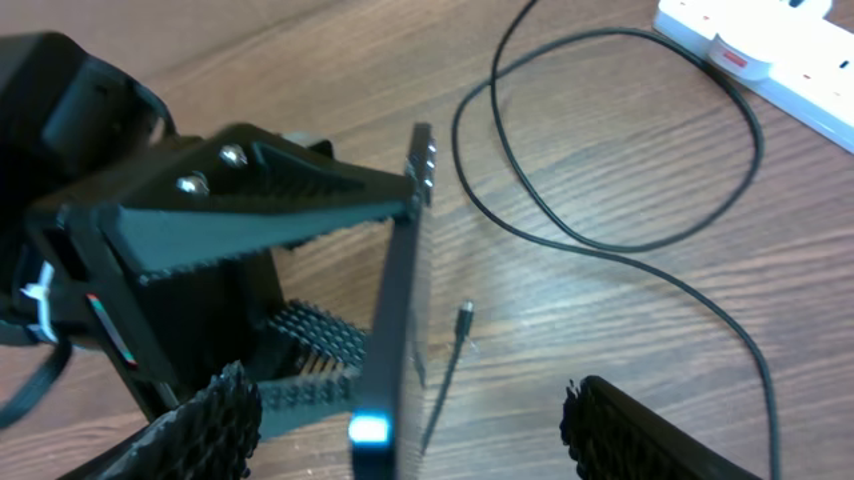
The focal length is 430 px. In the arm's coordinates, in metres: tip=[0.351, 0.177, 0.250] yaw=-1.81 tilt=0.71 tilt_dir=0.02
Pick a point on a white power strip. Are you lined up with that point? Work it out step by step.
White power strip: pixel (807, 84)
Where the gripper would land if lowered straight down: (422, 397)
Offset right in the image ~ 0.234 m
Offset up in the image ~ 0.198 m
Image right, in the arm's axes = (cos(yaw), sin(yaw)) = (cos(-1.81), sin(-1.81)) = (-0.237, -0.972)
Image up, in the arm's axes = (-sin(yaw), cos(yaw)) = (0.972, -0.237)
Move = offset right * image right + offset up * image up = 0.234 * (-0.237, -0.972) + 0.198 * (0.972, -0.237) = (0.137, -0.274) m
Target = tip + move = (0.351, 0.177) + (0.137, -0.274) = (0.488, -0.097) m
Length of the move = sqrt(0.137**2 + (-0.274)**2) = 0.306 m
Lined up (within 0.02 m)? 0.306 >= 0.02, so no
